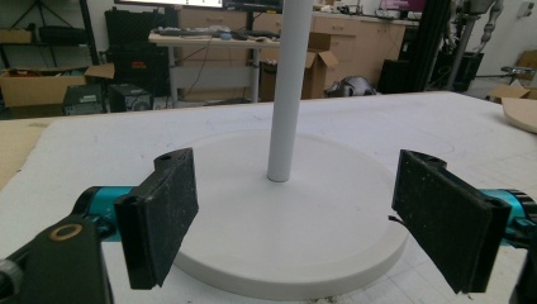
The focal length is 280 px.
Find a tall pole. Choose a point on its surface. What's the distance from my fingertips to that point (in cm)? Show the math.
Where the fingertips would meet: pixel (293, 167), depth ≈ 11.2 cm
Tall pole: pixel (283, 136), depth ≈ 20.9 cm
Forward = object depth - fingertip depth = 20.9 - 11.2 = 9.7 cm
Right of the fingertips ≈ 0.1 cm
Down from the fingertips ≈ -1.8 cm
Total distance = sqrt(forward^2 + right^2 + down^2) = sqrt(9.7^2 + 0.1^2 + (-1.8)^2) = 9.9 cm
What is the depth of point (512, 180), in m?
0.278
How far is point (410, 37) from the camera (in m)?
3.432
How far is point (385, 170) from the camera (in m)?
0.254
